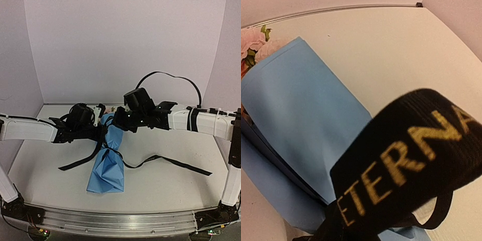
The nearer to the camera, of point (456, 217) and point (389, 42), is point (456, 217).
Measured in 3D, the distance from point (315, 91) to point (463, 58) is 516 mm.
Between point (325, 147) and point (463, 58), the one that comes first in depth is point (325, 147).
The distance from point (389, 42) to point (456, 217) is 391 mm.
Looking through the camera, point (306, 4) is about 391 mm away.
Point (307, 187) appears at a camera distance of 134 mm.
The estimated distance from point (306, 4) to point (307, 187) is 456 mm.
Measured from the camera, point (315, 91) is 132 mm away.
